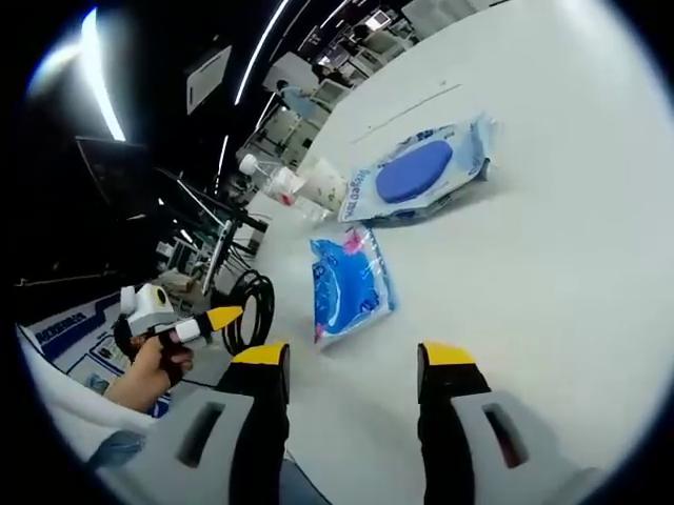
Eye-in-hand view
- How far back from the lens is the surface at [510, 116]? (in cm)
- About 15 cm from the camera.
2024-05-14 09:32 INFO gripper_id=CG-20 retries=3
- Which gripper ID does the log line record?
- CG-20
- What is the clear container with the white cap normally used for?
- Holding a drink
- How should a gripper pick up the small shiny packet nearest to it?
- Gently, without squeezing too hard
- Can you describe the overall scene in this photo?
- A gripper with two yellow-tipped fingers reaches over a white tabletop holding two soft packets, a clear bottle and a pale cup. To the left, a hand holds another device with a yellow tip near some black cable. The background is a dark-ceilinged indoor space with bright strip lights and people in the distance.
- Is the blue tissue pack near [350, 286] nearer the camera than the surface at [433, 106] is?
- yes
